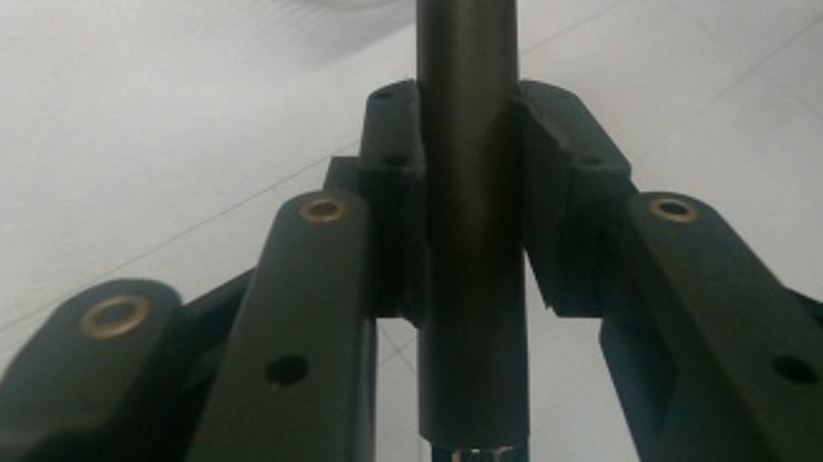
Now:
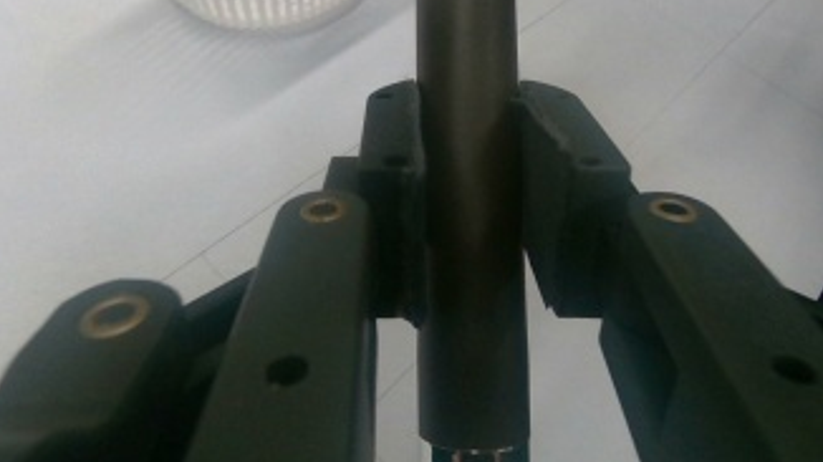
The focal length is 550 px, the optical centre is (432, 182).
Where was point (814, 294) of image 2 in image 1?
[820, 296]
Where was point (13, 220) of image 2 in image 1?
[107, 139]
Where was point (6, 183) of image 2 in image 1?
[101, 106]
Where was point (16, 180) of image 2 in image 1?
[110, 105]
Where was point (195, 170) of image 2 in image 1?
[268, 114]
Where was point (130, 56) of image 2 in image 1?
[214, 9]
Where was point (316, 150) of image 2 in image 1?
hidden
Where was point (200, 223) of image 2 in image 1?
[270, 160]
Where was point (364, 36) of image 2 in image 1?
hidden
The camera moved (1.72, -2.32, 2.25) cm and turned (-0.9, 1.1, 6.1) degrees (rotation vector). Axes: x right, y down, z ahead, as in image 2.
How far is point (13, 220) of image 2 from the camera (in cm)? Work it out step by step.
Same point in image 1: (107, 139)
Lens distortion: small
With the camera's turn undone = (107, 139) rotated by (0.9, -1.1, -6.1) degrees = (89, 166)
Disparity in x = 89 - 13 = 76 px
Pixels from centre = 89 - 432 = -343 px
Depth = (focal length * move right - pixels from centre * move ahead) / disparity = (550 * 1.72 - (-343) * 2.25) / 76 = (946 - (-771.75)) / 76 = 1717.75 / 76 = 22.6 cm
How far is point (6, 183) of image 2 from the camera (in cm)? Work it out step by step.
Same point in image 1: (101, 106)
Lens distortion: small
With the camera's turn undone = (101, 106) rotated by (0.9, -1.1, -6.1) degrees = (79, 133)
Disparity in x = 79 - 6 = 73 px
Pixels from centre = 79 - 432 = -353 px
Depth = (focal length * move right - pixels from centre * move ahead) / disparity = (550 * 1.72 - (-353) * 2.25) / 73 = (946 - (-794.25)) / 73 = 1740.25 / 73 = 23.8 cm
